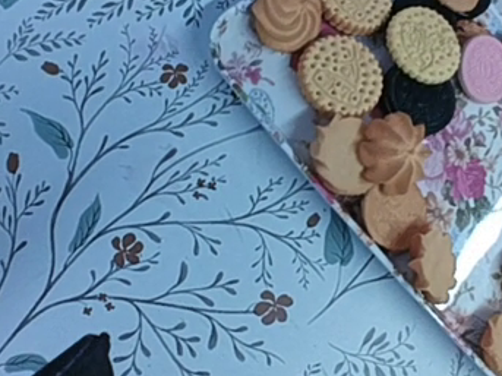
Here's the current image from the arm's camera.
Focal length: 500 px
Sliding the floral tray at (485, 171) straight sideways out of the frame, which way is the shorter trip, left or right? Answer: Right
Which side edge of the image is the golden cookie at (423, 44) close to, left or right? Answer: Right
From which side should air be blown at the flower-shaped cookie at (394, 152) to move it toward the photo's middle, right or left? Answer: Right
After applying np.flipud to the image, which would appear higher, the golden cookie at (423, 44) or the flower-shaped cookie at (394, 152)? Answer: The flower-shaped cookie
